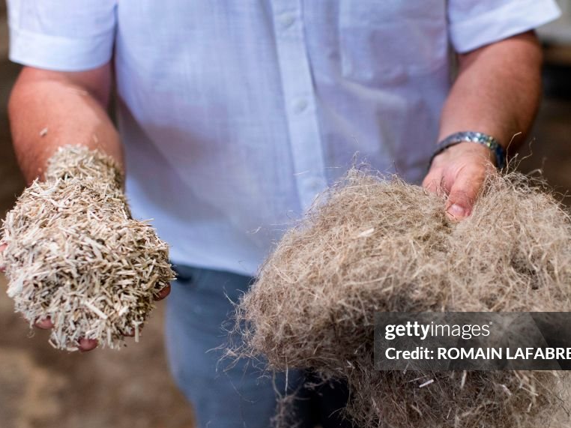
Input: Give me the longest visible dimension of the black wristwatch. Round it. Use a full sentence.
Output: The maximum extent of the black wristwatch is roughly 3 inches.
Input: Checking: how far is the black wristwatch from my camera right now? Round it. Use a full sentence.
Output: The range from the camera to the black wristwatch is 43 inches.
